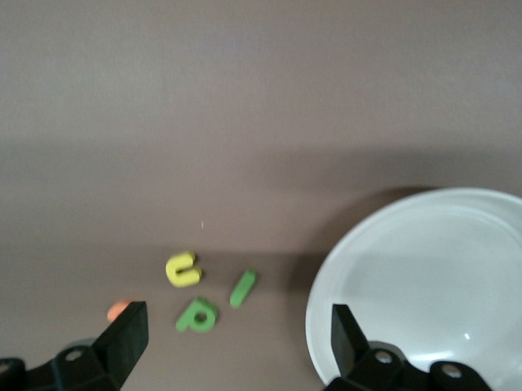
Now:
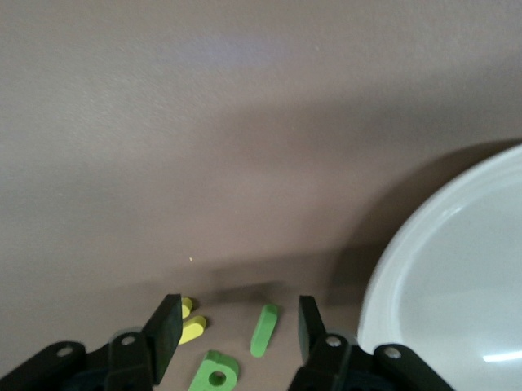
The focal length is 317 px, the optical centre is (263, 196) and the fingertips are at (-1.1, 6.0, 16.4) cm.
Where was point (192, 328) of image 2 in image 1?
[191, 275]
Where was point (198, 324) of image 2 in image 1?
[196, 272]
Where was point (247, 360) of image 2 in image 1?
[225, 308]
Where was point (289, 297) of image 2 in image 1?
[266, 267]
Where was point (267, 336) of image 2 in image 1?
[244, 293]
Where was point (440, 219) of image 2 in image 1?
[371, 236]
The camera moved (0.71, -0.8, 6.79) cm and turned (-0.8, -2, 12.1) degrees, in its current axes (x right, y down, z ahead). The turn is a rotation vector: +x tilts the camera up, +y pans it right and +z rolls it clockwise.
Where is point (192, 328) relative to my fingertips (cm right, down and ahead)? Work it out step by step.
Match in image 1: (191, 275)
Lens distortion: small
Corrected for the turn = (191, 275) rotated by (0.8, 2, -12.1) degrees = (220, 282)
Shift in y = 282 − 328 = -46 px
Pixels from centre = 282 − 196 = 86 px
Depth = (focal length × move down − pixels from centre × move ahead) ÷ shift = (317 × (-0.8) − 86 × 6.79) ÷ (-46) = (-253.6 − 583.94) ÷ (-46) = -837.54 ÷ (-46) = 18.2 cm
Right of the camera = (x − centre x) × depth ÷ focal length = (192 − 263) × 18.2 ÷ 317 = -4.1 cm
Down from the camera = (y − centre y) × depth ÷ focal length = (328 − 196) × 18.2 ÷ 317 = 7.6 cm
Offset = (right, down, depth) − fingertips = (-4.1, 7.6, 18.2) − (-1.1, 6.0, 16.4) = (-3.0, 1.6, 1.8) cm
Would closing now pinch that exact spot? no
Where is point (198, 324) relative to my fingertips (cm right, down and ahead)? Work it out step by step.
Match in image 1: (196, 272)
Lens distortion: small
Corrected for the turn = (196, 272) rotated by (0.8, 2, -12.1) degrees = (224, 278)
Shift in y = 278 − 324 = -46 px
Pixels from centre = 278 − 196 = 82 px
Depth = (focal length × move down − pixels from centre × move ahead) ÷ shift = (317 × (-0.8) − 82 × 6.79) ÷ (-46) = (-253.6 − 556.78) ÷ (-46) = -810.38 ÷ (-46) = 17.6 cm
Right of the camera = (x − centre x) × depth ÷ focal length = (198 − 263) × 17.6 ÷ 317 = -3.6 cm
Down from the camera = (y − centre y) × depth ÷ focal length = (324 − 196) × 17.6 ÷ 317 = 7.1 cm
Offset = (right, down, depth) − fingertips = (-3.6, 7.1, 17.6) − (-1.1, 6.0, 16.4) = (-2.5, 1.1, 1.2) cm
Would closing now pinch that exact spot? maybe
